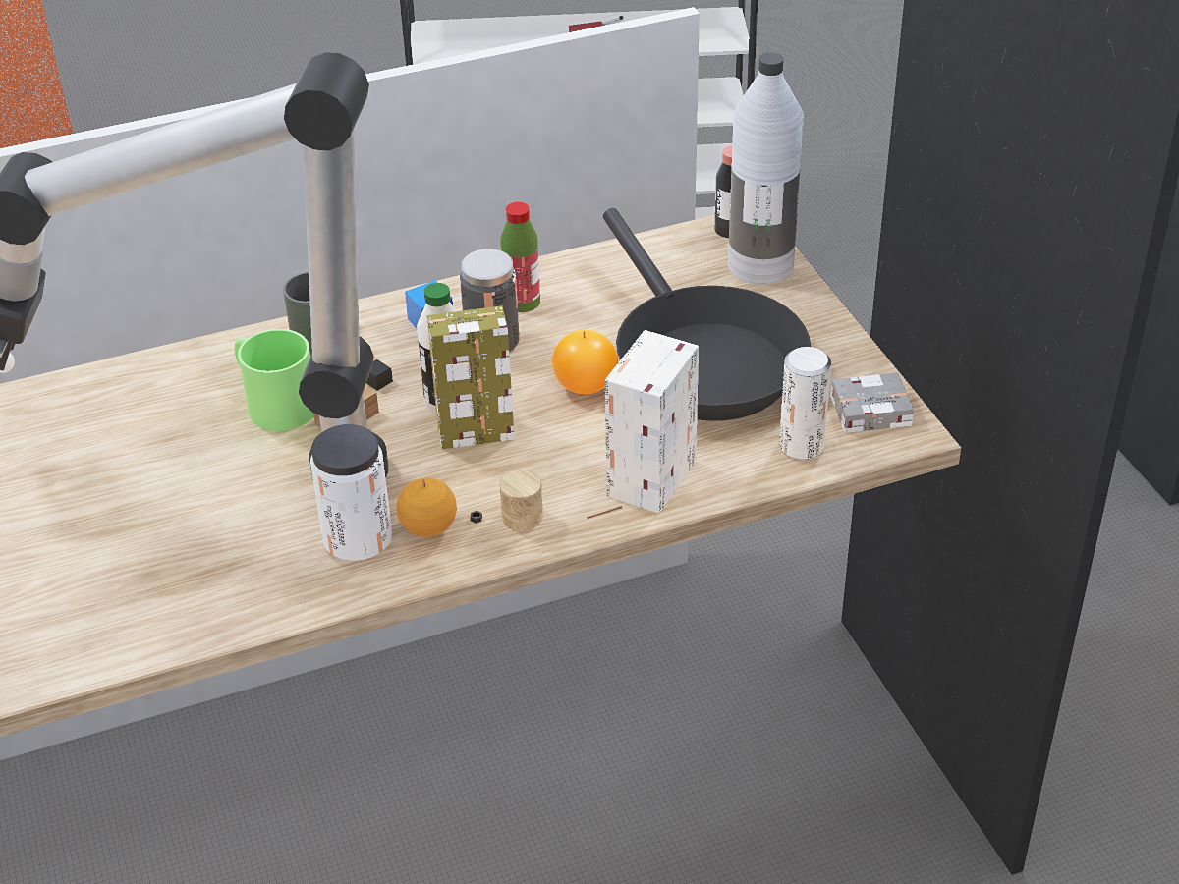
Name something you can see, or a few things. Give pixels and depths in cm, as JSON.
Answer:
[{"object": "bottle", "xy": [765, 177], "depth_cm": 232.3}]

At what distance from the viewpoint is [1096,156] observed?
83.48 inches

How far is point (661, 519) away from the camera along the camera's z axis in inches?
82.48

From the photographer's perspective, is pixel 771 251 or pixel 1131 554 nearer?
pixel 771 251

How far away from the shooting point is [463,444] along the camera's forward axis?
7.198ft

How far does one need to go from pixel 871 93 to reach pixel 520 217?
8.245 ft

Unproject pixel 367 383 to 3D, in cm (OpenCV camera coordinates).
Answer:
(-27.6, -7.3, 228.6)

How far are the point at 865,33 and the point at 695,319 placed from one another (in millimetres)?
2720

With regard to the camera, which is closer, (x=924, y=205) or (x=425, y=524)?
(x=425, y=524)

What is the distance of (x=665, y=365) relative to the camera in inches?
79.81

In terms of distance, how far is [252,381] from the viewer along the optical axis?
2182 millimetres

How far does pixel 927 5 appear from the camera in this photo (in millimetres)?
2404

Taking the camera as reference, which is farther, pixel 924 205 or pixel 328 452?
pixel 924 205

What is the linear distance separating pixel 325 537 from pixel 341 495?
8.3 cm

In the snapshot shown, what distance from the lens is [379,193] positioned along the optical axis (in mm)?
2636

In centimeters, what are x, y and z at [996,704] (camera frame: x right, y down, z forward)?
(60.7, 39.2, 273.9)

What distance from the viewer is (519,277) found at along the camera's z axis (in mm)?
2359

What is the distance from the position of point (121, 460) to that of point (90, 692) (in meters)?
0.367
